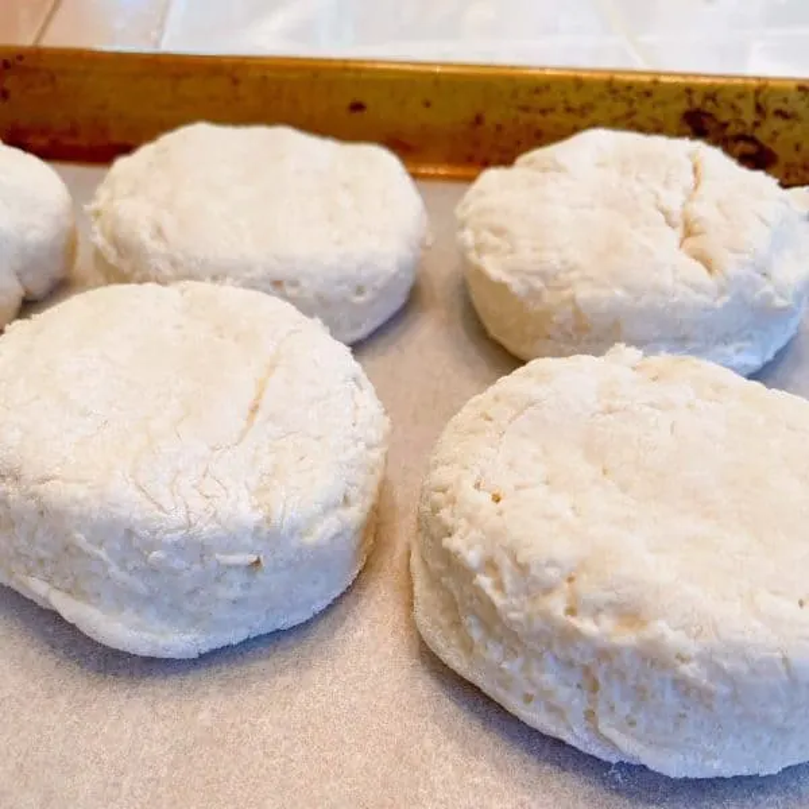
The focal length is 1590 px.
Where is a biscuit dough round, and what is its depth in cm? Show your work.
Position in the image: (267, 219)
Edge pixels: (95, 197), (421, 243)
Size in the image = √((421 - 95)² + (243 - 197)²) = 329 px
Real size ≈ 6.6 cm
Distance = focal length × real size / size in the image = 1590 × 6.6 / 329 = 31.9 cm
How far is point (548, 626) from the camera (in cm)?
24.8
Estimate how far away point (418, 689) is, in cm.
27.0
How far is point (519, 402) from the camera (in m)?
0.273
